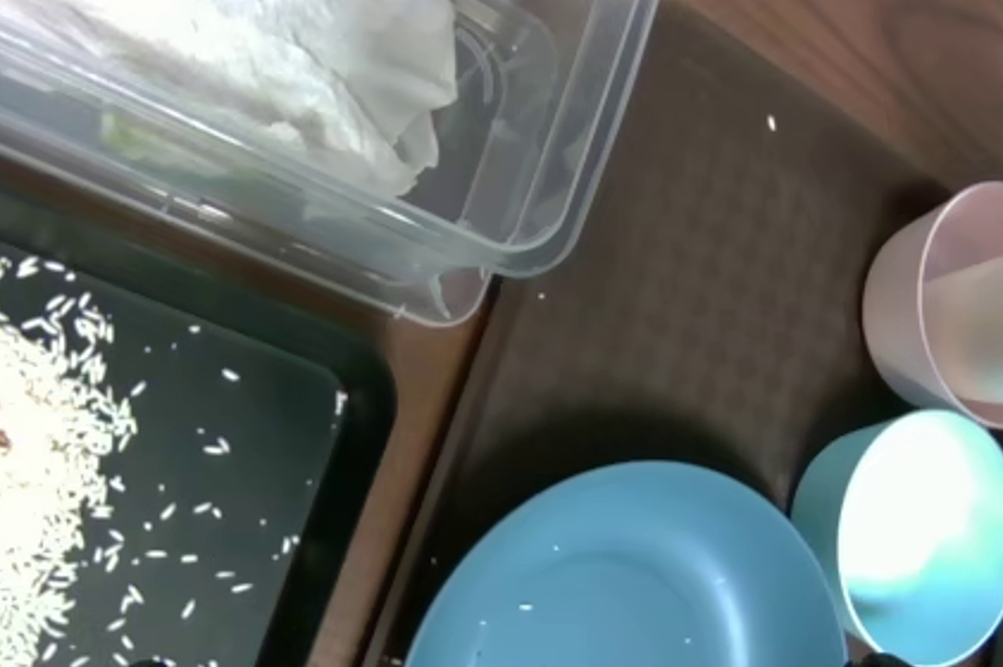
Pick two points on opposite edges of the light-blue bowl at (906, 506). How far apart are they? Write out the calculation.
Physical span ≈ 11.6 cm
Opposite edges: (870, 427), (975, 649)
Span in the image = √((975 − 870)² + (649 − 427)²) = 246 px
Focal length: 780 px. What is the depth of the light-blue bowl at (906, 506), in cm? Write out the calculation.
Distance from the camera = focal length × physical span / span in the image = 780 × 11.6 / 246 = 36.8 cm
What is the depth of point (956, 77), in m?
0.433
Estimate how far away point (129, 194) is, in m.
0.267
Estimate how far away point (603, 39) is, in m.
0.291
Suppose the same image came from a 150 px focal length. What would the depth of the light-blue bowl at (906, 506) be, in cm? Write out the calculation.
Distance from the camera = focal length × physical span / span in the image = 150 × 11.6 / 246 = 7.1 cm
